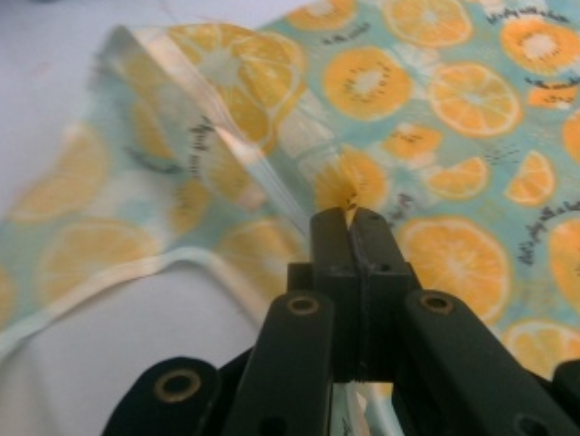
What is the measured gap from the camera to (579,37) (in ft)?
0.750

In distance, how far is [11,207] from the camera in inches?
7.67

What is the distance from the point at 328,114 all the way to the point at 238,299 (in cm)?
10.6

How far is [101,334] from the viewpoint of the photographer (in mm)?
166

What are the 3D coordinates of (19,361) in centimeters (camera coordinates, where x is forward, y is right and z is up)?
(16.2, -10.7, -5.7)

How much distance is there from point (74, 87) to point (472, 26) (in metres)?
0.236

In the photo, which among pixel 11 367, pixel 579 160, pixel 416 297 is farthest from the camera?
pixel 579 160

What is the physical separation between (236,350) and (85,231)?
3.53 inches

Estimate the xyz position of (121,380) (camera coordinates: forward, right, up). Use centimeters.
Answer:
(15.8, -6.6, -6.3)

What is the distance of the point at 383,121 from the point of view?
0.677 ft

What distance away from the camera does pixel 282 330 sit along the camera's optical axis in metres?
0.066

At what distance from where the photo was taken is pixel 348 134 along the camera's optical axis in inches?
7.99

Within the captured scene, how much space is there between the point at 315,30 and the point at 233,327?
178mm

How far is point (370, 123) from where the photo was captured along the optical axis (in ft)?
0.676

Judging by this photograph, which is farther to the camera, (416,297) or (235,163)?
(235,163)

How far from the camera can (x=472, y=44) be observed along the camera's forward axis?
22.9 cm

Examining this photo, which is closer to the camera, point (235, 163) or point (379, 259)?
point (379, 259)
